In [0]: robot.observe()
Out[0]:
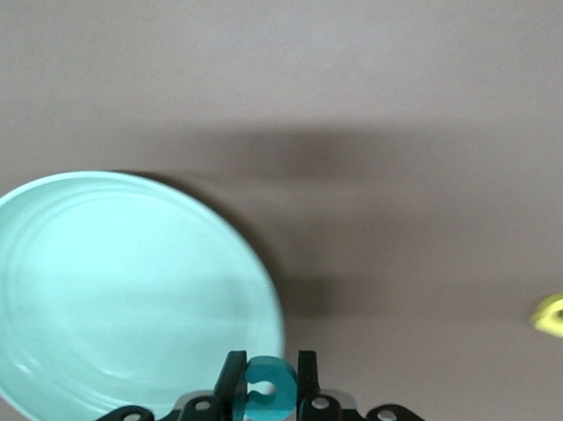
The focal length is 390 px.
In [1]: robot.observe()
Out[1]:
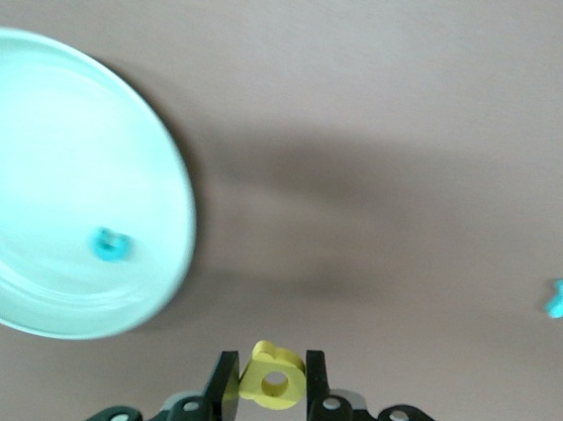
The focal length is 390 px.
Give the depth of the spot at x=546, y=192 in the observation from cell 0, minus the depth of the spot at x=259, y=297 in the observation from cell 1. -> -5.8 centimeters
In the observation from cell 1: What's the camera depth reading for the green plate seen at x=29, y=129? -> 25.7 centimeters
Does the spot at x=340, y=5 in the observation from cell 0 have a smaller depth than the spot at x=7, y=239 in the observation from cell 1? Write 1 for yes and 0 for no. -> 1
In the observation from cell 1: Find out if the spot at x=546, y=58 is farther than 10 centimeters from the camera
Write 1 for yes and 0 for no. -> 1
